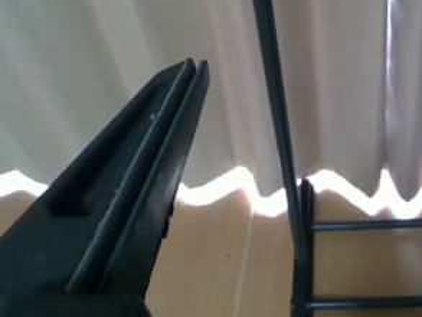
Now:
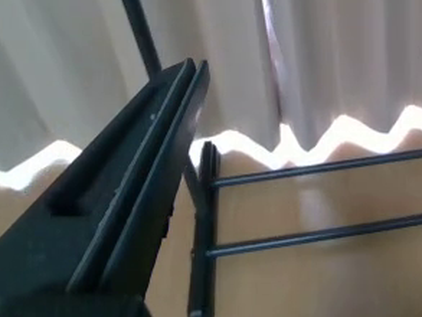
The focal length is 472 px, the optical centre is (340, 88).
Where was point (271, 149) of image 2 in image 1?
[370, 195]
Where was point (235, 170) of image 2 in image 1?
[330, 214]
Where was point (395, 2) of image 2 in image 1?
out of view
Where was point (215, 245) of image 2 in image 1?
[312, 297]
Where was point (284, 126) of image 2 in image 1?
[385, 171]
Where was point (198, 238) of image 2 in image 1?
[296, 287]
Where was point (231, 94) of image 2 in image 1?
[335, 138]
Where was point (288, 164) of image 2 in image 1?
[385, 213]
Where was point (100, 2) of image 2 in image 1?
[223, 44]
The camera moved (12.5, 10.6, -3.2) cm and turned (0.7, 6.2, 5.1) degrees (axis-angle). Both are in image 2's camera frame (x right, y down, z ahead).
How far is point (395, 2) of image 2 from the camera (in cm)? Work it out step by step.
In image 1: out of view, so can't triangulate
Depth by eye ≈ 87.1 cm
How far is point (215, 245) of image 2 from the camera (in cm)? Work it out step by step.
In image 1: (312, 297)
Lens distortion: small
Corrected for the turn = (312, 297) rotated by (-0.7, -6.2, -5.1) degrees = (279, 310)
Disparity in y = 310 − 245 = 65 px
Pixels from centre = 310 − 88 = 222 px
Depth = (focal length × move down − pixels from centre × move ahead) ÷ disparity = (472 × 10.6 − 222 × (-3.2)) ÷ 65 = (5003.2 − (-710.4)) ÷ 65 = 5713.6 ÷ 65 = 87.9 cm
